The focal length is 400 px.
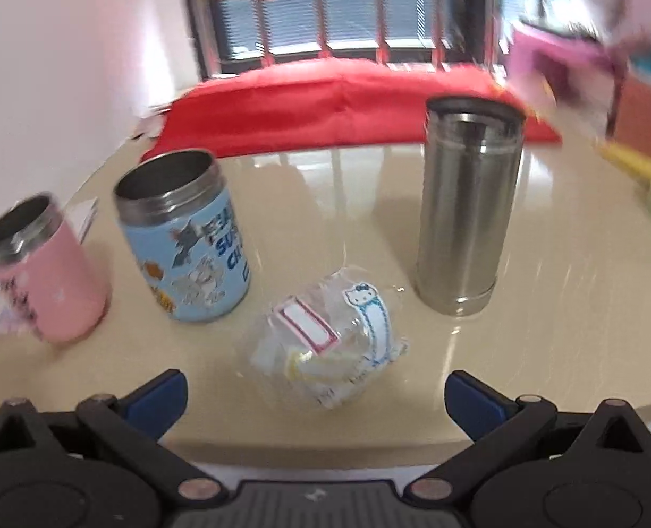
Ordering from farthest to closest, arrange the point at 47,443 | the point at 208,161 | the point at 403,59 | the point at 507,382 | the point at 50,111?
the point at 403,59, the point at 50,111, the point at 208,161, the point at 507,382, the point at 47,443

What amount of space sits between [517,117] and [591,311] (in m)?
0.17

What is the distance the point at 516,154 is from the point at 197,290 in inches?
8.75

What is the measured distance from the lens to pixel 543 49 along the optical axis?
1.992 feet

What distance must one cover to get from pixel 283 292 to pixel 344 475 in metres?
0.16

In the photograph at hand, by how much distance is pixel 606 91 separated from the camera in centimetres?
52.4

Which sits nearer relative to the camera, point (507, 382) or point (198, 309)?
point (507, 382)

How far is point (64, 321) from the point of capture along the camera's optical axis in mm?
265

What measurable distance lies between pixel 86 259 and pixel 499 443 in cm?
32.3

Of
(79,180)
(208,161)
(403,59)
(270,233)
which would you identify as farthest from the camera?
(403,59)

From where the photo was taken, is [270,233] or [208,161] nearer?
[208,161]

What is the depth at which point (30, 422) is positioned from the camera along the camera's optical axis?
64mm

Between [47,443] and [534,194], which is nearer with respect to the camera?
[47,443]

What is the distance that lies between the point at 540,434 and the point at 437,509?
0.04 meters

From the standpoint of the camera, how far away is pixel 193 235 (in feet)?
0.78

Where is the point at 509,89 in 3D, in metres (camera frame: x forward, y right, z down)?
(0.685, 0.374, -0.356)

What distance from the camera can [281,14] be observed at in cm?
78.3

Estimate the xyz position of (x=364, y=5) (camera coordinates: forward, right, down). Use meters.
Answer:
(0.763, 0.092, -0.595)

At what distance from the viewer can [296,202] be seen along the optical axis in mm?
416

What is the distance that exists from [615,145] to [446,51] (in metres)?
0.52

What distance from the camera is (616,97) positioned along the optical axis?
0.50 meters

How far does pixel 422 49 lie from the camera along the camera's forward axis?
0.85m

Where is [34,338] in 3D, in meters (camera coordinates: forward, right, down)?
(0.297, -0.277, 0.068)
